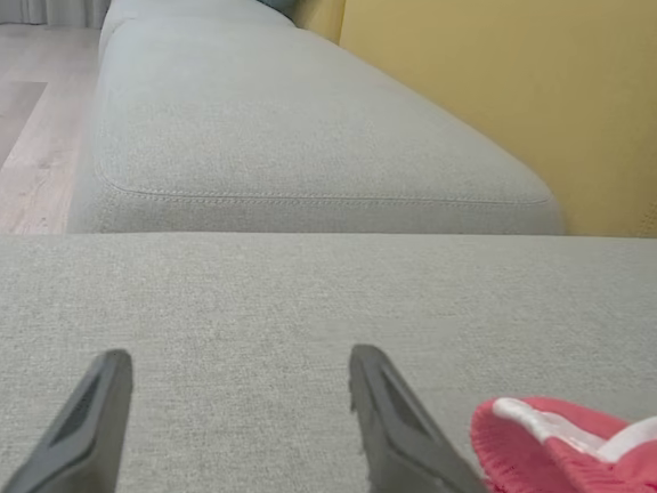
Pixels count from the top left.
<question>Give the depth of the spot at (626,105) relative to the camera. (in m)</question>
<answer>roughly 0.693 metres</answer>
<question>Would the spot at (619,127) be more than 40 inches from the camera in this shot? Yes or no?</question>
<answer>no</answer>
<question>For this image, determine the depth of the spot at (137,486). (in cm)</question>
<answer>roughly 18.7 centimetres</answer>
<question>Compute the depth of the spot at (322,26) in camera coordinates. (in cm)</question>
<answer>roughly 168.5 centimetres</answer>
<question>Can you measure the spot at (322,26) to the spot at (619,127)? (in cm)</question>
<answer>roughly 115.5 centimetres</answer>
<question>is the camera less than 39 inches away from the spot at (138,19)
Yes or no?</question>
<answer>no</answer>
